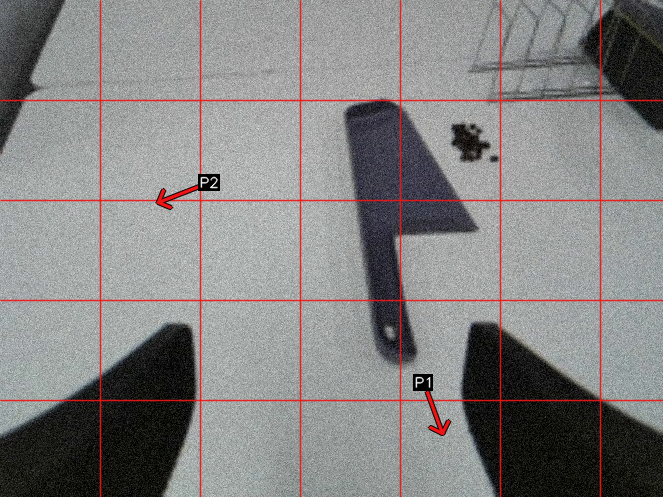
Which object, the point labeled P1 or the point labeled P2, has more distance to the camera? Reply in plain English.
Of the point labeled P1 and the point labeled P2, the camera is farther from the point labeled P2.
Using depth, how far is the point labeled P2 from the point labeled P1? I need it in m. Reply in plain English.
The 3D distance between the point labeled P2 and the point labeled P1 comes to 0.292 metres.
